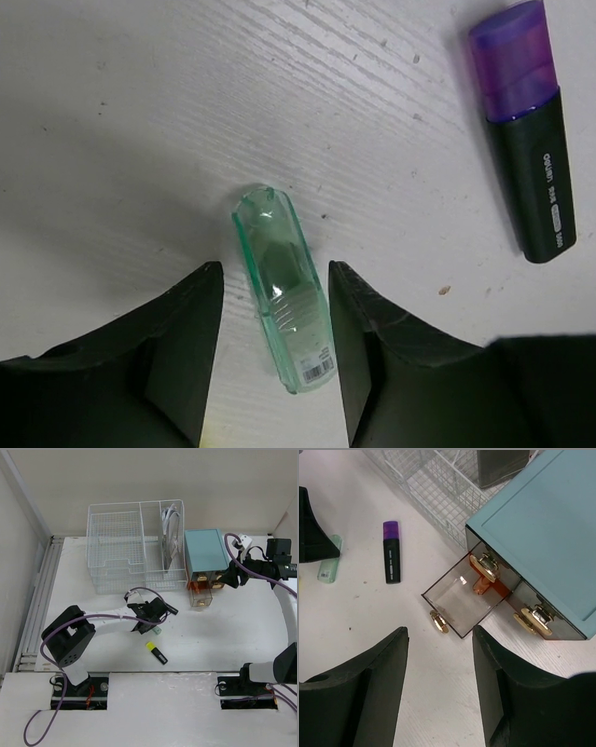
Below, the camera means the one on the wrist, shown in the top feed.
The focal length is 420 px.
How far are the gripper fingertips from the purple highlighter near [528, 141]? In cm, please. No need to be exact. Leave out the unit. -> 10
